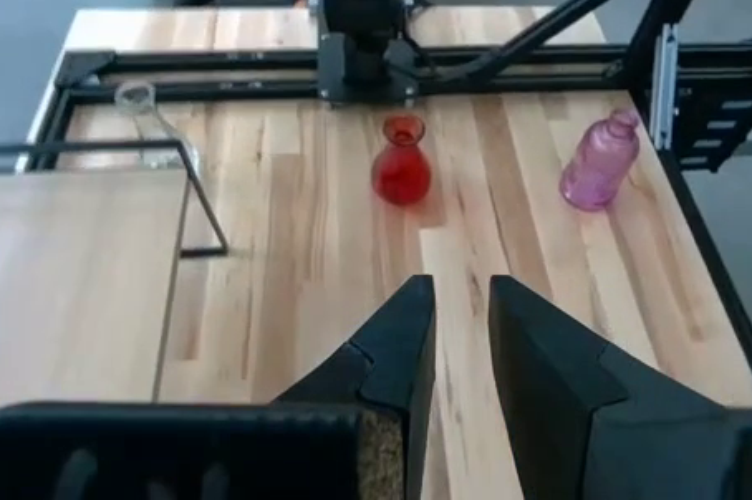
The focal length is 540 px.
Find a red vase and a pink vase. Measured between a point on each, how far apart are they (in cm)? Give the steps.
Red vase: pixel (400, 168), depth ~ 57.7 cm
Pink vase: pixel (608, 146), depth ~ 55.9 cm
Difference across the image ~ 21.9 cm
Depth difference = 57.7 - 55.9 = 1.8 cm
Straight-line distance = sqrt(difference across the image**2 + depth difference**2) = sqrt(21.9**2 + 1.8**2) = 22.0 cm
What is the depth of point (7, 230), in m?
0.400
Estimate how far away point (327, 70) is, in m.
0.692
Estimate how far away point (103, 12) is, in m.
0.751
